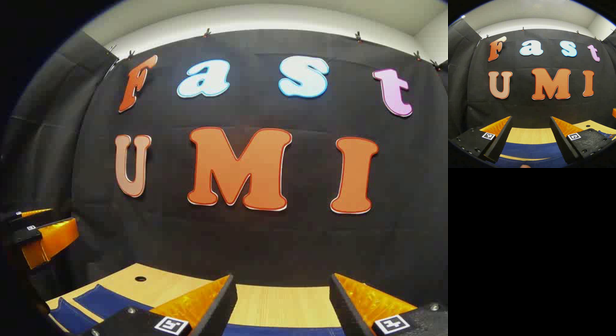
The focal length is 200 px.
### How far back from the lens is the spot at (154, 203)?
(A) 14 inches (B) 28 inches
(B)

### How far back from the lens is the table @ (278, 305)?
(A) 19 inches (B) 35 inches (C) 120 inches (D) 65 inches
(A)

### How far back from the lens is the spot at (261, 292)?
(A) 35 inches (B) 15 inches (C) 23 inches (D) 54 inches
(C)

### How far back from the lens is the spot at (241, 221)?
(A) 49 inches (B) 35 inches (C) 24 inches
(C)

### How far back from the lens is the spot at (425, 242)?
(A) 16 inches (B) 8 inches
(A)

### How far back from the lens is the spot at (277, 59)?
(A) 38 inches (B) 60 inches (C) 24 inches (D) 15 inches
(C)

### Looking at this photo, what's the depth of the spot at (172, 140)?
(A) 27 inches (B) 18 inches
(A)

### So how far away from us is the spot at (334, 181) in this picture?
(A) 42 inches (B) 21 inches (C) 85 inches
(B)

